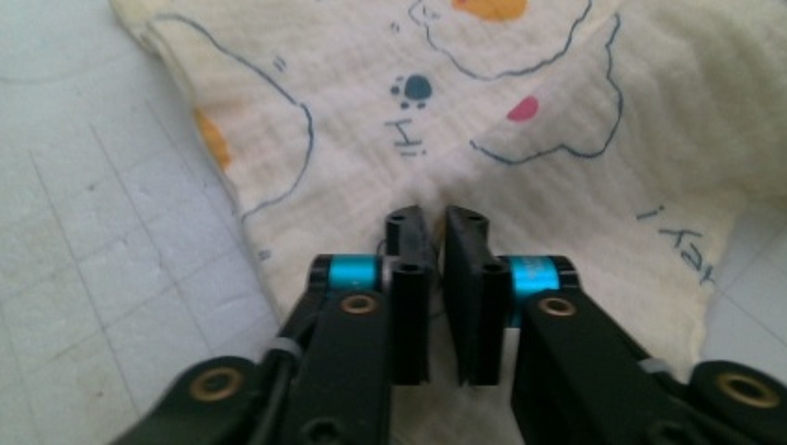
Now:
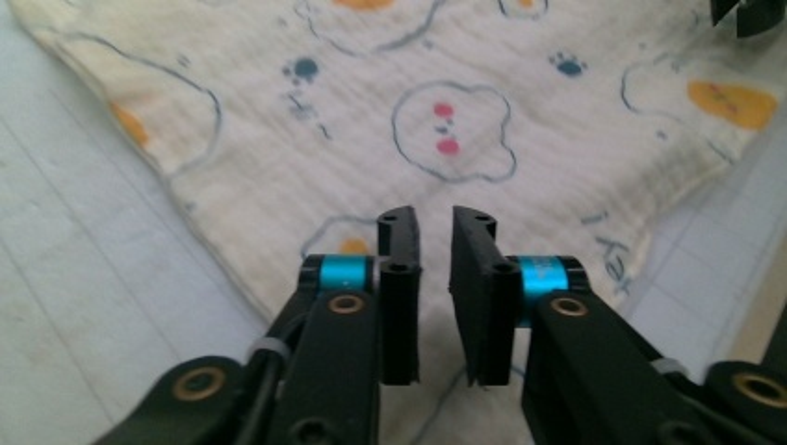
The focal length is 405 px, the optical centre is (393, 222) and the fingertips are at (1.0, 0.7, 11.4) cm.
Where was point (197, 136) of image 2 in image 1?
[284, 164]
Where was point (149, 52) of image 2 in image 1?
[245, 48]
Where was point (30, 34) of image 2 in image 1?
[130, 32]
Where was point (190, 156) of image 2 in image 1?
[273, 190]
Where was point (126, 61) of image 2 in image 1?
[219, 57]
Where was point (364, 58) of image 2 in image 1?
[488, 83]
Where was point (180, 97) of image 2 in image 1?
[271, 110]
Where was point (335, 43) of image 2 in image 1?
[454, 60]
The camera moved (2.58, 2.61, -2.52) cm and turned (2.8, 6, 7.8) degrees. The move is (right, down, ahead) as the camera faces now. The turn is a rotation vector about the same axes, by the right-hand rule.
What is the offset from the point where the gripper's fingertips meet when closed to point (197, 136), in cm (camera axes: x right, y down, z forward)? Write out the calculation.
In image 1: (284, 164)
Lens distortion: small
With the camera's turn undone = (284, 164) rotated by (-2.8, -6, -7.8) degrees = (232, 201)
Disparity in y = 201 - 136 = 65 px
Pixels from centre = 201 - 222 = -21 px
Depth = (focal length · move down - pixels from centre · move ahead) / disparity = (405 · 2.61 - (-21) · (-2.52)) / 65 = (1057.05 - 52.92) / 65 = 1004.13 / 65 = 15.4 cm
Right of the camera = (x - centre x) · depth / focal length = (197 - 393) · 15.4 / 405 = -7.5 cm
Down from the camera = (y - centre y) · depth / focal length = (136 - 222) · 15.4 / 405 = -3.3 cm
From the fingertips = (right, down, depth) - fingertips = (-7.5, -3.3, 15.4) - (1.0, 0.7, 11.4) = (-8.5, -4.0, 4.0) cm
Between the fingers? no
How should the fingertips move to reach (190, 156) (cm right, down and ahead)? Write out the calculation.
In image 1: (273, 190)
Lens distortion: small
With the camera's turn undone = (273, 190) rotated by (-2.8, -6, -7.8) degrees = (224, 229)
Disparity in y = 229 - 156 = 73 px
Pixels from centre = 229 - 222 = 7 px
Depth = (focal length · move down - pixels from centre · move ahead) / disparity = (405 · 2.61 - 7 · (-2.52)) / 73 = (1057.05 - (-17.64)) / 73 = 1074.69 / 73 = 14.7 cm
Right of the camera = (x - centre x) · depth / focal length = (190 - 393) · 14.7 / 405 = -7.4 cm
Down from the camera = (y - centre y) · depth / focal length = (156 - 222) · 14.7 / 405 = -2.4 cm
From the fingertips = (right, down, depth) - fingertips = (-7.4, -2.4, 14.7) - (1.0, 0.7, 11.4) = (-8.4, -3.1, 3.3) cm
Between the fingers? no
